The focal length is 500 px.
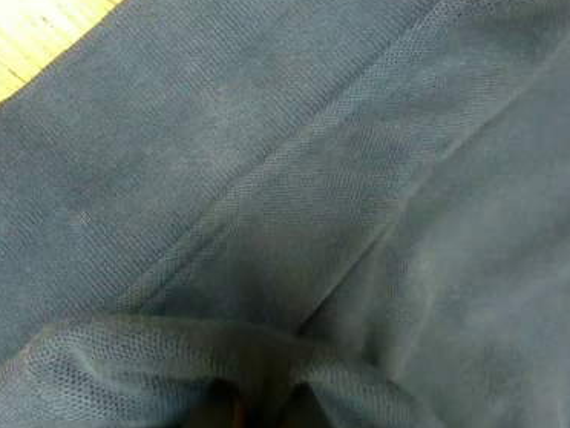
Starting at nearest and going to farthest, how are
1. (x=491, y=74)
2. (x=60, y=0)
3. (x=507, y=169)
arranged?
(x=60, y=0) → (x=491, y=74) → (x=507, y=169)

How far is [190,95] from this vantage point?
0.155 m

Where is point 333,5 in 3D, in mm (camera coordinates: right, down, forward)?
(15, -67, 160)

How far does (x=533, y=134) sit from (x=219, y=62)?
0.397ft

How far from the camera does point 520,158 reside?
19.0 centimetres

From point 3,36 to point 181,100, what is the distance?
0.054m

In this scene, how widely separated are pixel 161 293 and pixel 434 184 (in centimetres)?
10.1

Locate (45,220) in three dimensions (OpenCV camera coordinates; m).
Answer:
(-0.072, 0.002, 0.147)

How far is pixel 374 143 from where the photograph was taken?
16.3 centimetres

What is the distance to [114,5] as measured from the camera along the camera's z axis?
14.7 cm

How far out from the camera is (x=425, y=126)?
0.539ft

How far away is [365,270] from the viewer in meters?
0.175

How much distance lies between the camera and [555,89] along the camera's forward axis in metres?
0.191

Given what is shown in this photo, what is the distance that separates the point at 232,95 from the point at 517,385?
15.9cm

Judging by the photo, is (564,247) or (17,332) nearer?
(17,332)

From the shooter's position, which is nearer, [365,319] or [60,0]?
[60,0]

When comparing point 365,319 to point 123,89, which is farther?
point 365,319

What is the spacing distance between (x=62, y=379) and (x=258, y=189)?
0.077 m

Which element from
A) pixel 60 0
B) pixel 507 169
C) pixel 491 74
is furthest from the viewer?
pixel 507 169

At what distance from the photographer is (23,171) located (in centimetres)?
14.5

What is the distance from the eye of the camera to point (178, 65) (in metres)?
0.154

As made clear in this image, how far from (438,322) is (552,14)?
0.113m

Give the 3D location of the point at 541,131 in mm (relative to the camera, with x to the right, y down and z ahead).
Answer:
(97, -31, 191)
